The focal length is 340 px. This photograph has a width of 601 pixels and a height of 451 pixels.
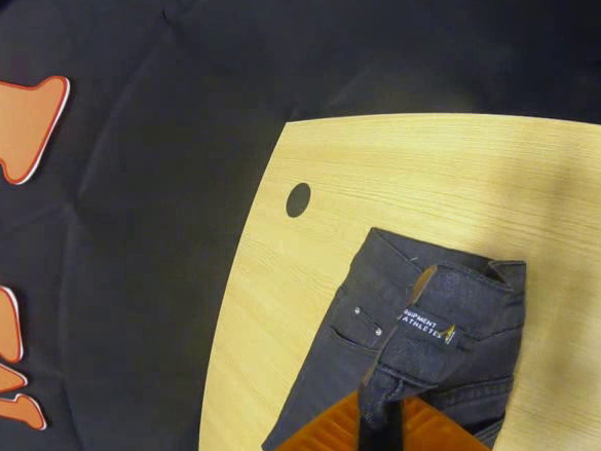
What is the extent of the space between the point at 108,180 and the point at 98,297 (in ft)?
0.694

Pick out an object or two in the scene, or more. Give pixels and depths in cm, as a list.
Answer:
- table [537,177]: 22.1 cm

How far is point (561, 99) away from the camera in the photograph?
0.563m

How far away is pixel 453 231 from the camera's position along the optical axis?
0.278m

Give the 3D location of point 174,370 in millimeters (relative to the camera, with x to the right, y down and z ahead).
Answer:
(-280, 323, 588)

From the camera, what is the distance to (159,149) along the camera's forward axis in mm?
473

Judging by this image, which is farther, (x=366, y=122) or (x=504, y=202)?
(x=366, y=122)

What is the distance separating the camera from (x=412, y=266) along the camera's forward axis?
0.297 m

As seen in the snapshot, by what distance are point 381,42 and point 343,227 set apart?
426 mm

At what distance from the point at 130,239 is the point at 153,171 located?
126 millimetres

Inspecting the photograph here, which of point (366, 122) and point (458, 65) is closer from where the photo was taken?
point (366, 122)

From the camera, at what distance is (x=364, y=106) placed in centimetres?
62.9

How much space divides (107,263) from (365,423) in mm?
499

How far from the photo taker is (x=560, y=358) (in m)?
0.162

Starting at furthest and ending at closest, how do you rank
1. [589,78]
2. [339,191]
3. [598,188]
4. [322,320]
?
[589,78] → [339,191] → [322,320] → [598,188]

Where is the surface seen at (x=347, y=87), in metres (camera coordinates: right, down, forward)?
(0.078, -0.309, 0.592)

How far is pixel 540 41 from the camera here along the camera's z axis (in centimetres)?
44.9

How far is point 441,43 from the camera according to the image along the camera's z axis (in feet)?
1.704
